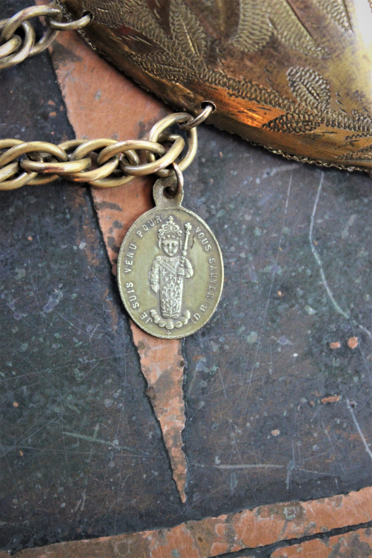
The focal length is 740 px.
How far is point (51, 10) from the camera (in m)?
0.101
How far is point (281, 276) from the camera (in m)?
0.113
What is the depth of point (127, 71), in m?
0.108
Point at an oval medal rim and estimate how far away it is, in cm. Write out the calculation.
Position in the image: (119, 265)
Edges: (163, 338), (173, 205)
Apparent size = sqrt((173 - 163)**2 + (338 - 205)**2) = 133 px
True size ~ 1.9 cm
Distance = focal length * true size / apparent size = 740 * 1.9 / 133 = 10.6 cm
